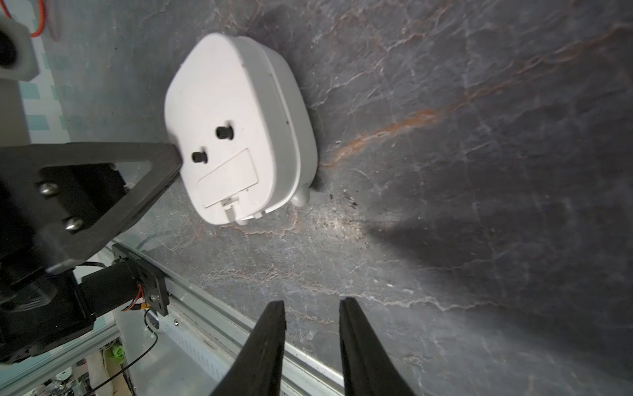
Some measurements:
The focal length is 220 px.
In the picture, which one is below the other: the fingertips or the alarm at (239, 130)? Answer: The fingertips
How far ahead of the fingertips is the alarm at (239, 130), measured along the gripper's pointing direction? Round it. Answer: Roughly 5 centimeters
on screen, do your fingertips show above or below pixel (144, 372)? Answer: Above
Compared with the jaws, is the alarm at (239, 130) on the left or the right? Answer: Left
